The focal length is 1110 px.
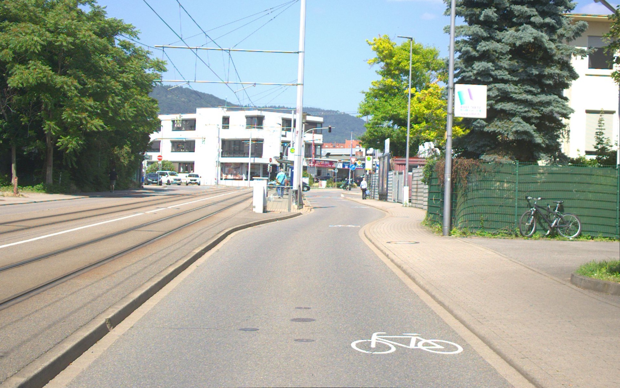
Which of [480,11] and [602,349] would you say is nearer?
[602,349]

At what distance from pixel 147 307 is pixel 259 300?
153 centimetres

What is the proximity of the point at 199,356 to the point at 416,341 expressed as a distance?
7.07ft

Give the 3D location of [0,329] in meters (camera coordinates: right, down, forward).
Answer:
(-2.69, 1.21, 9.69)

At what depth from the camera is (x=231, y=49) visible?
174ft

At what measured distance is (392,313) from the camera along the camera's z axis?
12.4m

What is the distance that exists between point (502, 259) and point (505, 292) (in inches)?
219

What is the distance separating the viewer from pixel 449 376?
28.2ft

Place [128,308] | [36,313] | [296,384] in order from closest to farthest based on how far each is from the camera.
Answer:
[296,384]
[36,313]
[128,308]

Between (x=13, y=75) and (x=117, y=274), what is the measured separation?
5482cm

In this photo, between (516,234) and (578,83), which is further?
(578,83)

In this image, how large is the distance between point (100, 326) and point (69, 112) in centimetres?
5421

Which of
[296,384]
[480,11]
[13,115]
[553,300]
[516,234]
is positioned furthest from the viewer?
[13,115]

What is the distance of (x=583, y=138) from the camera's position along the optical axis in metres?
40.4

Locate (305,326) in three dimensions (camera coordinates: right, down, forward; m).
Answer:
(-0.03, 1.38, 11.33)

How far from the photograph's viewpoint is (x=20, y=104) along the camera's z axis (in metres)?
68.6

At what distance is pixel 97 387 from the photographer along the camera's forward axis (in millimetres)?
7945

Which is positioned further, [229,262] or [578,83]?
[578,83]

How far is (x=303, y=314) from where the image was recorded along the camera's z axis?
483 inches

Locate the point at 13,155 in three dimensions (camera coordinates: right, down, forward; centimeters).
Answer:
(-2050, -243, 7710)

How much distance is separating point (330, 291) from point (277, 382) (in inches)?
261

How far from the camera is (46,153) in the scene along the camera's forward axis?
7867 centimetres

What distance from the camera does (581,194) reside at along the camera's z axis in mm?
27427
